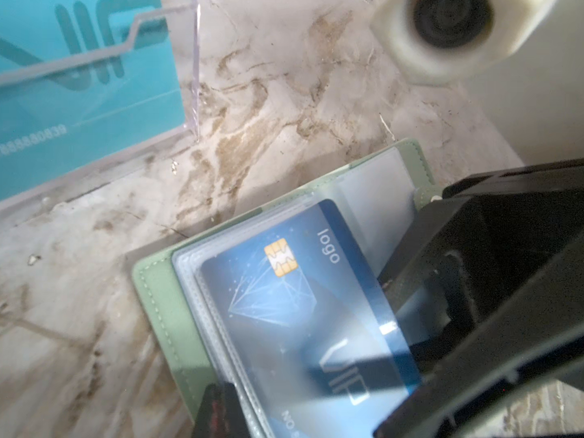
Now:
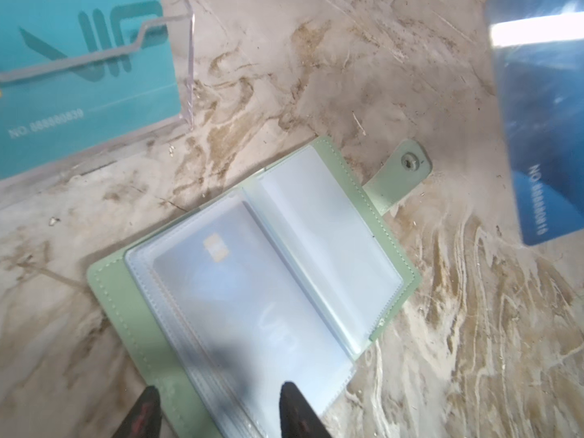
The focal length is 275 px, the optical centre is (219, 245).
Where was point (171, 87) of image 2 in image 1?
[173, 93]
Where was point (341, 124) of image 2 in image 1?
[367, 128]
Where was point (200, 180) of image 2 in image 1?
[208, 201]
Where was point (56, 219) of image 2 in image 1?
[37, 257]
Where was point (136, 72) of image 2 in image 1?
[129, 77]
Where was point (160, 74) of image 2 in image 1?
[160, 79]
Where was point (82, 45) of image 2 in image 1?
[61, 47]
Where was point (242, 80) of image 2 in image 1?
[254, 82]
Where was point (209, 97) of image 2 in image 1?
[218, 103]
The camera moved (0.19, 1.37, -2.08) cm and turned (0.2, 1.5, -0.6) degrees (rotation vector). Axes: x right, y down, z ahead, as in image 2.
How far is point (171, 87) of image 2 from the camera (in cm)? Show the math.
Match in image 1: (173, 93)
Lens distortion: small, but non-square pixels can throw off triangulation
Depth ≈ 13.0 cm
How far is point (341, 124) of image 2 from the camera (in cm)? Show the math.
Match in image 1: (367, 128)
Lens distortion: small, but non-square pixels can throw off triangulation
Depth ≈ 19.3 cm
